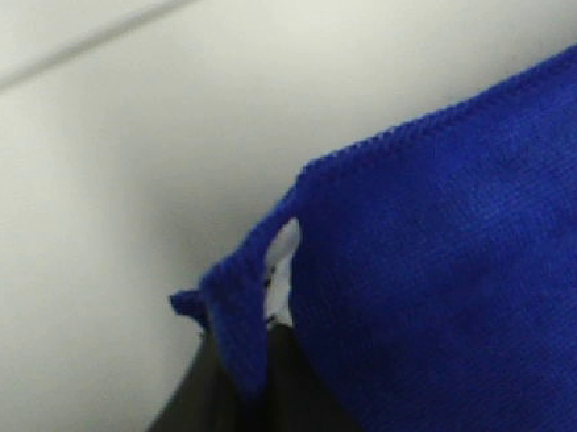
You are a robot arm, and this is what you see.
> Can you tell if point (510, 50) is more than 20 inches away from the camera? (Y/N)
N
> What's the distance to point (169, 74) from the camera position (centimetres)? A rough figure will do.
approximately 18 centimetres
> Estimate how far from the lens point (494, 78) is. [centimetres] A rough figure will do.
approximately 19 centimetres
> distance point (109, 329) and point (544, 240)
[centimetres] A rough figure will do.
approximately 12 centimetres
